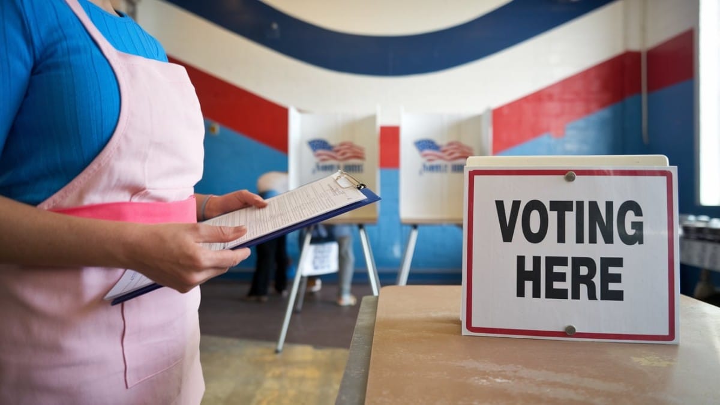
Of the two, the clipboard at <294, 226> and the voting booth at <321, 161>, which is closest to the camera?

Closer: the clipboard

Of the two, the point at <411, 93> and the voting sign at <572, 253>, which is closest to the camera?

Closer: the voting sign at <572, 253>

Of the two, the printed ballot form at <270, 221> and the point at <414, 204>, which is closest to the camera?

Closer: the printed ballot form at <270, 221>

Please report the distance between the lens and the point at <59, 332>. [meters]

0.625 meters from the camera.

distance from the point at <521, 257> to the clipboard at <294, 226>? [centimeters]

It comes to 26.9 centimeters.

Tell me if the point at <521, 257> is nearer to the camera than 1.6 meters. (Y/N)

Y.

